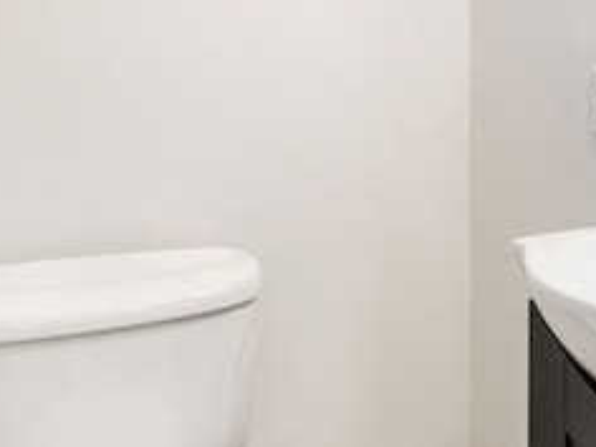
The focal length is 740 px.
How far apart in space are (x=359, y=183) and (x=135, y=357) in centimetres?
57

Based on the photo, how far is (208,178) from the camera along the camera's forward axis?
1445 mm

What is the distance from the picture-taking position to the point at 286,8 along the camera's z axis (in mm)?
1430

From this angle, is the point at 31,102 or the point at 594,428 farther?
the point at 31,102

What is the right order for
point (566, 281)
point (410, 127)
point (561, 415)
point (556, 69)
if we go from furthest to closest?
point (410, 127) > point (556, 69) > point (561, 415) > point (566, 281)

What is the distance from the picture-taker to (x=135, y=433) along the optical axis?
1191 mm

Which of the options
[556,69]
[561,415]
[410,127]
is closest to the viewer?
[561,415]

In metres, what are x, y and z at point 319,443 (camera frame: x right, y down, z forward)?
(0.06, 0.43, 1.60)

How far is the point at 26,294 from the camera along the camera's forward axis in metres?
1.18

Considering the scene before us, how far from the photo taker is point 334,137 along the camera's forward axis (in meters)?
1.50

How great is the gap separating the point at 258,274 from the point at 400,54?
56 centimetres

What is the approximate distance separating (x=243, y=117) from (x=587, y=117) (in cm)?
64

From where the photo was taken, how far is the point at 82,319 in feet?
3.72

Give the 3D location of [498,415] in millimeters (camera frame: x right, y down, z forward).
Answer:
(427, 398, 1568)

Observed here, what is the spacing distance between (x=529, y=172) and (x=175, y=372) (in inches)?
28.0

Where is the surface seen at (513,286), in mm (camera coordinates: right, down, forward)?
(439, 128, 1475)

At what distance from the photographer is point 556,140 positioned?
4.27ft

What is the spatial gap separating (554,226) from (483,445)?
561 millimetres

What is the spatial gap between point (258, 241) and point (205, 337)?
0.32 m

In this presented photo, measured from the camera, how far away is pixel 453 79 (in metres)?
1.56

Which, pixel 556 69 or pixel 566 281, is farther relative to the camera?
pixel 556 69

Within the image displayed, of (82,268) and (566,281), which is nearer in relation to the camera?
(566,281)

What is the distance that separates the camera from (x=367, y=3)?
1475 millimetres
